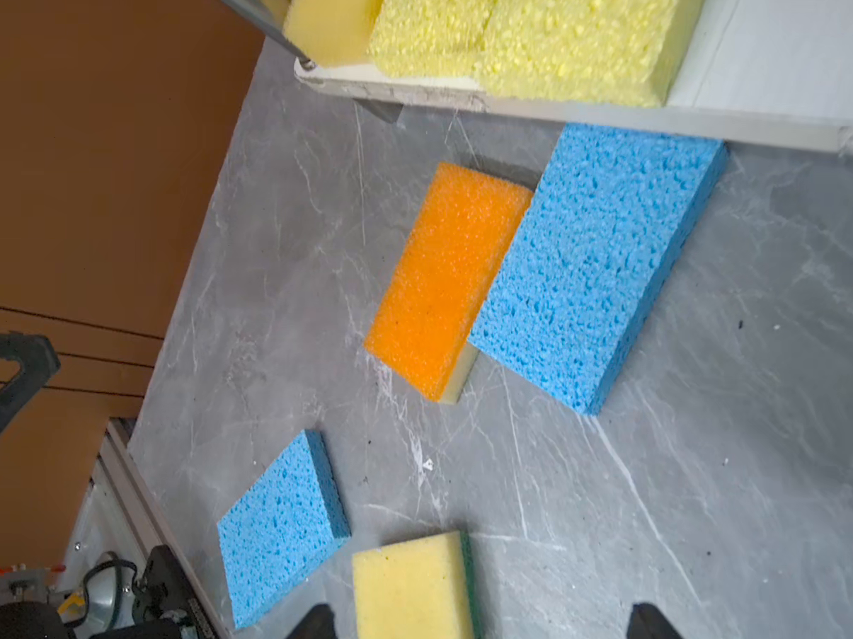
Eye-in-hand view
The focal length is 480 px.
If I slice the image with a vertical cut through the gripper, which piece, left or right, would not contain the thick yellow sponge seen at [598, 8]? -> left
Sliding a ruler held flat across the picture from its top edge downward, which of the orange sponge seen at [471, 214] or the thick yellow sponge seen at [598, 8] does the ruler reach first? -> the thick yellow sponge
